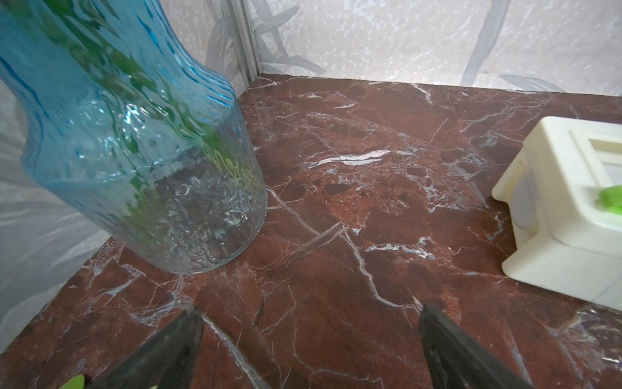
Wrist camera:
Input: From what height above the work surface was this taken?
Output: 17.8 centimetres
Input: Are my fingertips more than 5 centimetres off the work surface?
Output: Yes
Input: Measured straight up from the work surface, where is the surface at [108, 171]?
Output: 10.9 centimetres
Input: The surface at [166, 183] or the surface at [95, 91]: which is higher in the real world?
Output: The surface at [95, 91]
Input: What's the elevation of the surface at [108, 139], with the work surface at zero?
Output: 11.8 centimetres
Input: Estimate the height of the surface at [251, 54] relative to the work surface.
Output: 3.1 centimetres
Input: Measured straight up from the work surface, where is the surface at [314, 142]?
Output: 0.0 centimetres
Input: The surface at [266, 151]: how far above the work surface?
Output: 0.0 centimetres
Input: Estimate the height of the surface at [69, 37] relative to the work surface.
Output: 15.5 centimetres
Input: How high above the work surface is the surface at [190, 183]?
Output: 8.6 centimetres
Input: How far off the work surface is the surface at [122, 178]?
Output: 10.5 centimetres
